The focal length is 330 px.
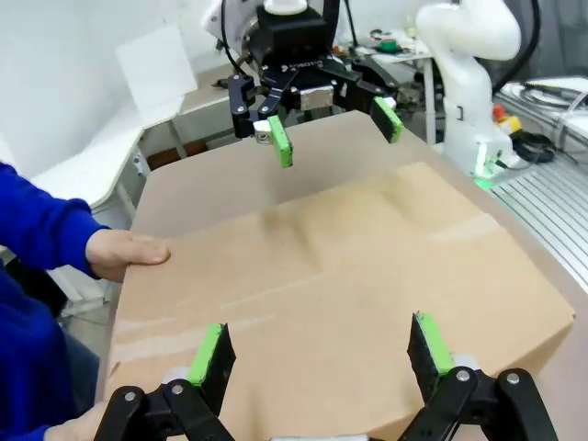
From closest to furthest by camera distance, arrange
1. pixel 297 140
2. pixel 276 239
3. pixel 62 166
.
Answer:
pixel 276 239
pixel 297 140
pixel 62 166

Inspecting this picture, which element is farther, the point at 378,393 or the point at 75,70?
the point at 75,70

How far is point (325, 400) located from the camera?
0.18 metres

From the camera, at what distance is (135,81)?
1.51 m

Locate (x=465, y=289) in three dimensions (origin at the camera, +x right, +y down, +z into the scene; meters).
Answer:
(0.122, 0.046, 0.214)

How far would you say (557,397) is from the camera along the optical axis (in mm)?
206

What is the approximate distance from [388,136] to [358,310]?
0.14 meters

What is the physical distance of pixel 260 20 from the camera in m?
0.26

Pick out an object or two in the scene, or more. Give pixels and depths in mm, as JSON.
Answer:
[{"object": "lid", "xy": [349, 266], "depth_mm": 259}]

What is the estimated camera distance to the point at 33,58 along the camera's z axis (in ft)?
4.41

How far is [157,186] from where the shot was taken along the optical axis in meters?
0.69

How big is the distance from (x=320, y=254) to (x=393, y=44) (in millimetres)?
1634

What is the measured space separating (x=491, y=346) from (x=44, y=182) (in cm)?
139.7

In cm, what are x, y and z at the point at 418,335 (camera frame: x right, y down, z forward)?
(4.9, 4.4, 12.2)

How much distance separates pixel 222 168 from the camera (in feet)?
2.26

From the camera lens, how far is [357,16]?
2.50 meters

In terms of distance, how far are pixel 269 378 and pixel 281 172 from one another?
46.4 centimetres

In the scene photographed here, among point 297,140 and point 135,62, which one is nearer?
point 297,140
